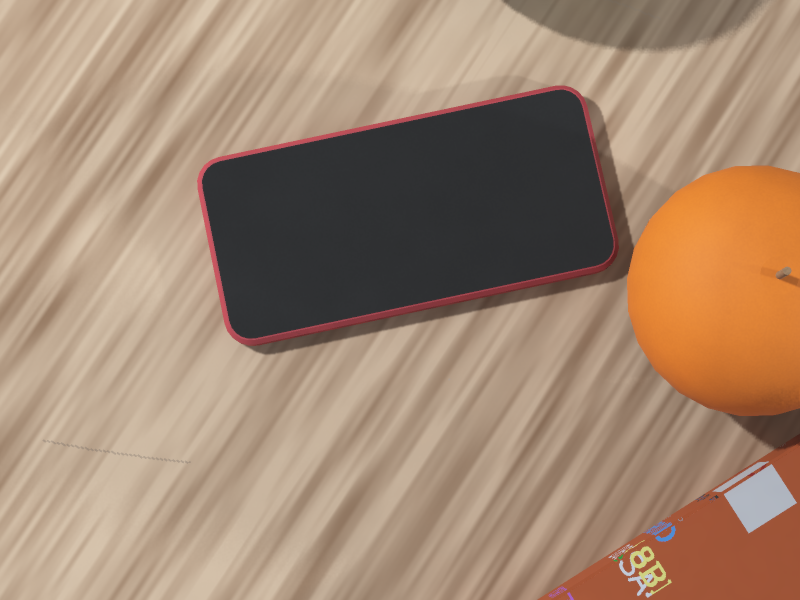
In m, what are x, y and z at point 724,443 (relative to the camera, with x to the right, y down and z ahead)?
(0.114, 0.051, 0.552)

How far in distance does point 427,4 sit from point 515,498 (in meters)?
0.18

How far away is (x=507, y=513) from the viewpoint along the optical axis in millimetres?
550

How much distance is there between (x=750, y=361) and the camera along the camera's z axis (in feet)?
1.59

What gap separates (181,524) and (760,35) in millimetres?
273

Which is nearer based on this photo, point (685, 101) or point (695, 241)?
point (695, 241)

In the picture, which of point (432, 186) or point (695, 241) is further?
point (432, 186)

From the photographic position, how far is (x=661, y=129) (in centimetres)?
56.5

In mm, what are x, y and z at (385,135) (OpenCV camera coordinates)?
(-5, -59, 558)

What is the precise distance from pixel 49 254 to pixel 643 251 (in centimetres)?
21.2

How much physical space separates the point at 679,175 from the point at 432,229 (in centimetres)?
9.2

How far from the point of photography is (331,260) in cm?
55.3

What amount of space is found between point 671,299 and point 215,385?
16.7 cm

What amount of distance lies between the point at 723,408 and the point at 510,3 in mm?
170

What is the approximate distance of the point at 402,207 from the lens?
1.821 ft

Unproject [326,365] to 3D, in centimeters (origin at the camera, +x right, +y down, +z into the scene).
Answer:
(-2.6, 2.3, 55.7)

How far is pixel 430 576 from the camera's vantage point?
548mm

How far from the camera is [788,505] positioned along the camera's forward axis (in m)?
0.52

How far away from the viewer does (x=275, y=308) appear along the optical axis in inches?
21.72

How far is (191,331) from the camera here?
559 mm
